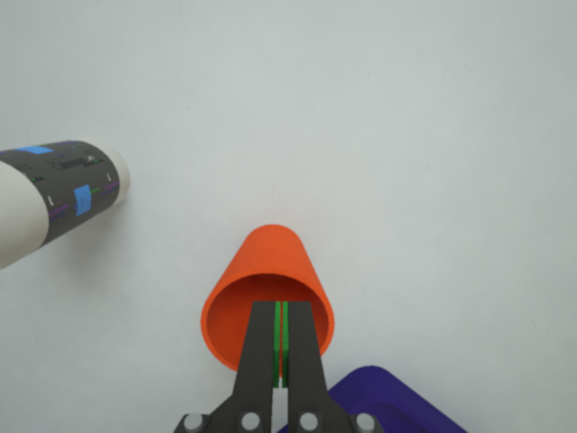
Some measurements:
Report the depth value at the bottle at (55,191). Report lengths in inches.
That's 5.8 inches.
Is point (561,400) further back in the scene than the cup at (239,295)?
yes
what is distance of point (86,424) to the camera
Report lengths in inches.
I'd say 11.6 inches.
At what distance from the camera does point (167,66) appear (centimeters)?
19.4 centimeters, roughly.
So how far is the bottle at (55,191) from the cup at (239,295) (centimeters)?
roughly 11.8 centimeters
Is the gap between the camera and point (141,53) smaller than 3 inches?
no
